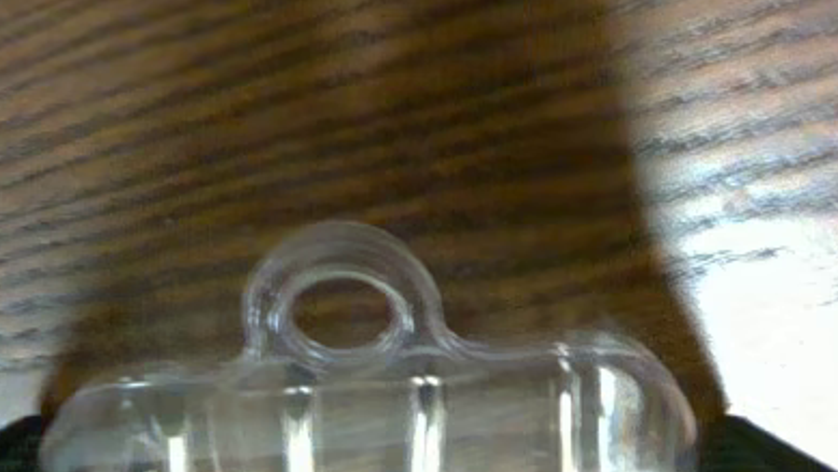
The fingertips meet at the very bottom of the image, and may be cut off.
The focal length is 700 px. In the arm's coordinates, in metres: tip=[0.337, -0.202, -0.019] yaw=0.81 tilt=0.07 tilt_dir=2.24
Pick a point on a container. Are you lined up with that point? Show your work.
Container: at (421, 457)
Where the gripper would land: (377, 452)
Gap right in the image ≈ 0.005 m
Gap up in the image ≈ 0.008 m
Image right, in the arm's axes = (cos(yaw), sin(yaw)) = (cos(0.81), sin(0.81)) = (0.689, 0.724)
Image up, in the arm's axes = (-sin(yaw), cos(yaw)) = (-0.724, 0.689)
Move = gap right × image right + gap up × image up = 0.005 × (0.689, 0.724) + 0.008 × (-0.724, 0.689) = (-0.002, 0.009) m
New position = tip + move = (0.337, -0.202) + (-0.002, 0.009) = (0.335, -0.193) m
Length of the move = √((-0.002)² + 0.009²) = 0.009 m
Lined up (within 0.02 m)? 0.009 < 0.02, so yes
